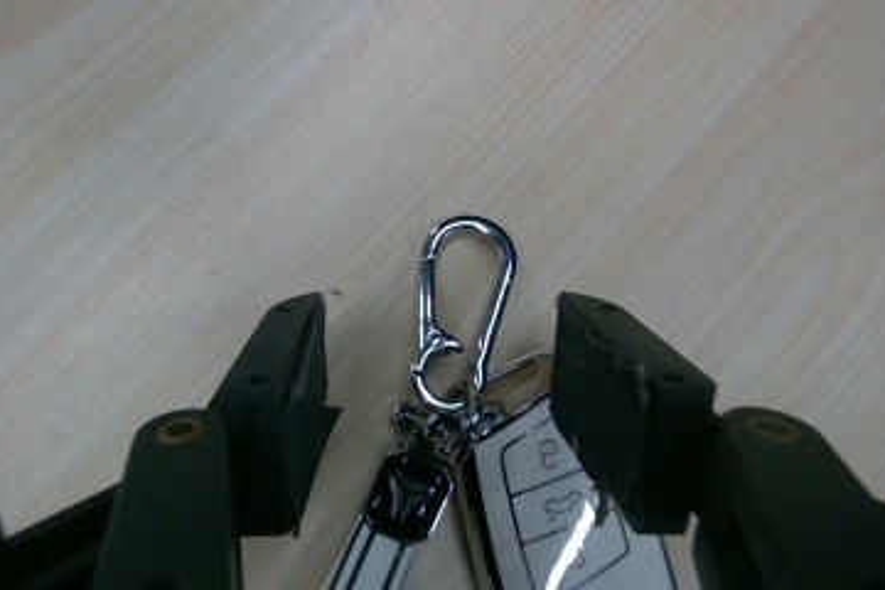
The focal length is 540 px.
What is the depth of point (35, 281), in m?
0.117
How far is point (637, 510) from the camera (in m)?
0.073
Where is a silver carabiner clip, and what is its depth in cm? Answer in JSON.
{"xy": [438, 345], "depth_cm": 12.1}
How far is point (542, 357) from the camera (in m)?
0.128
